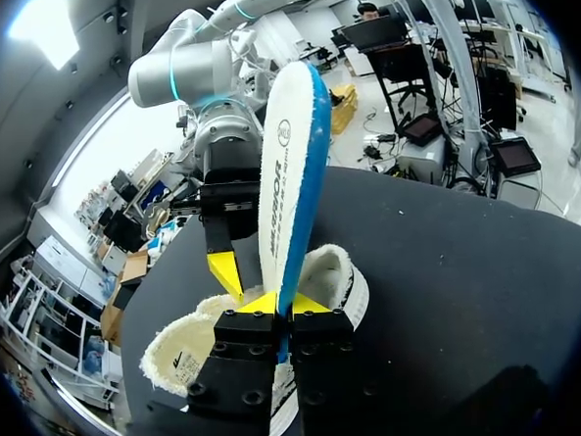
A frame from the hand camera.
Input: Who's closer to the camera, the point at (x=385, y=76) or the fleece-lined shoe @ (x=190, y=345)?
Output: Going with the fleece-lined shoe @ (x=190, y=345).
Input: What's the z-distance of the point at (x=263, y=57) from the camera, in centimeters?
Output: Maybe 127 centimeters.
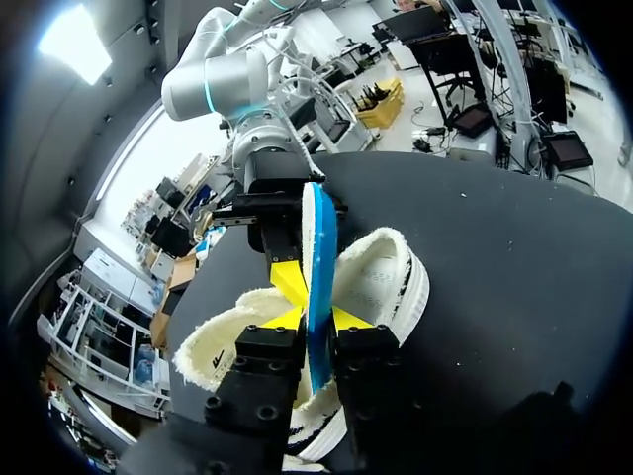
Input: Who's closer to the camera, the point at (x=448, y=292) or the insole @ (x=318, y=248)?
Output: Going with the insole @ (x=318, y=248).
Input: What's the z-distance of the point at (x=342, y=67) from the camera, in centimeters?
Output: Maybe 442 centimeters.
